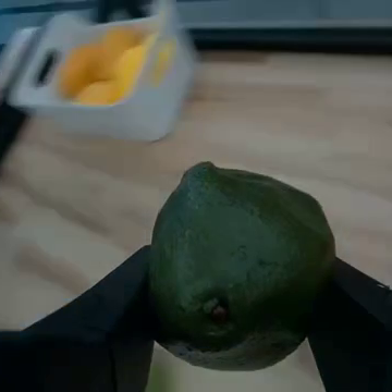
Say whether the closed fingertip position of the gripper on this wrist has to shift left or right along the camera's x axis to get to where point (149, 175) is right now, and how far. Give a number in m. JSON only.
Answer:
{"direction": "left", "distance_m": 0.062}

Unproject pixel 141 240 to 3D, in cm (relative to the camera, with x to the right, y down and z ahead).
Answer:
(-5.5, 4.5, 36.1)

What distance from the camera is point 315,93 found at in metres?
0.337

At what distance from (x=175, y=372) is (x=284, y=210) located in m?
0.260

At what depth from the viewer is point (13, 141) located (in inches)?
21.22

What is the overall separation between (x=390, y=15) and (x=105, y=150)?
0.330 metres

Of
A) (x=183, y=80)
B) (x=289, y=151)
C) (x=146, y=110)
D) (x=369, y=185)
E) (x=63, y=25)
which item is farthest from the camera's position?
(x=63, y=25)

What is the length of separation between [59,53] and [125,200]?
22.8 centimetres

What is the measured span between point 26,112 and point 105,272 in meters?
0.325

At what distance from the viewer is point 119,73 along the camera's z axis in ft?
1.201

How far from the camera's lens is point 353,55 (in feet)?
1.096

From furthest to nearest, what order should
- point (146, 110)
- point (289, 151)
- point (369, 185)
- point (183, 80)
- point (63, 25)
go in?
point (63, 25) → point (183, 80) → point (146, 110) → point (289, 151) → point (369, 185)

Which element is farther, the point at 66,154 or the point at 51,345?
the point at 66,154

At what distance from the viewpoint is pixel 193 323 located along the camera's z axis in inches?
2.89

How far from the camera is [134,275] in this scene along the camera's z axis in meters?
0.082

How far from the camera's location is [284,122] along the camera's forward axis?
1.115ft

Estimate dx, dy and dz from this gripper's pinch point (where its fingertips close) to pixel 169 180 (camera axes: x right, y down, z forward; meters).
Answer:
(-0.039, -0.036, 0.267)

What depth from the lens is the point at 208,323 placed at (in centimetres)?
7.3

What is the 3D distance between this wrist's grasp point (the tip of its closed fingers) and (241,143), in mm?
257

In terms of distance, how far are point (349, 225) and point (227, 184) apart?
0.226 metres

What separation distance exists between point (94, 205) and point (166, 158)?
0.335 ft

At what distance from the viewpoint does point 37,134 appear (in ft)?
1.700

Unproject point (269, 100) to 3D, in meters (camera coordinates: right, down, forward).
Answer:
(0.074, -0.096, 0.357)

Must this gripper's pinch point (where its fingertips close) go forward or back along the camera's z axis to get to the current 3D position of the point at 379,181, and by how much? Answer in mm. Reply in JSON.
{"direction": "forward", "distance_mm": 171}

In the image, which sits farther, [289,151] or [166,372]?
[289,151]

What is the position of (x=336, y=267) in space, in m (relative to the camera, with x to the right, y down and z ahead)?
(0.034, 0.018, 0.087)

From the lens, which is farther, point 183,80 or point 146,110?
point 183,80
